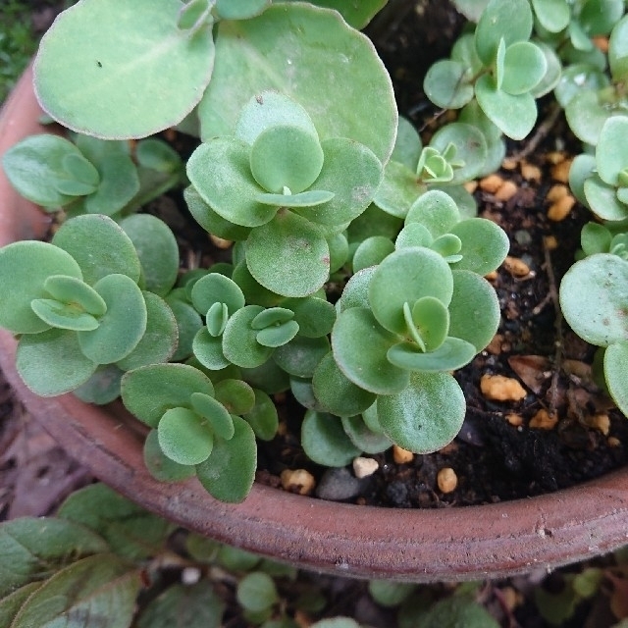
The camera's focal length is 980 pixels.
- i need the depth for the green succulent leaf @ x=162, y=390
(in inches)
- 10.2 inches
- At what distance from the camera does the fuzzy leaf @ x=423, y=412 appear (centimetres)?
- 24.6 centimetres
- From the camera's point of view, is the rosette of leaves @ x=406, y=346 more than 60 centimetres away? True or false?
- false
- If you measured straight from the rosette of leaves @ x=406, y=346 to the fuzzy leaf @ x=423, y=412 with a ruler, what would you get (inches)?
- 0.8 inches
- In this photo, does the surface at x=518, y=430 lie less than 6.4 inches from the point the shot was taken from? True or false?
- false
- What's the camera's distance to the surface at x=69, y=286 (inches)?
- 9.8 inches
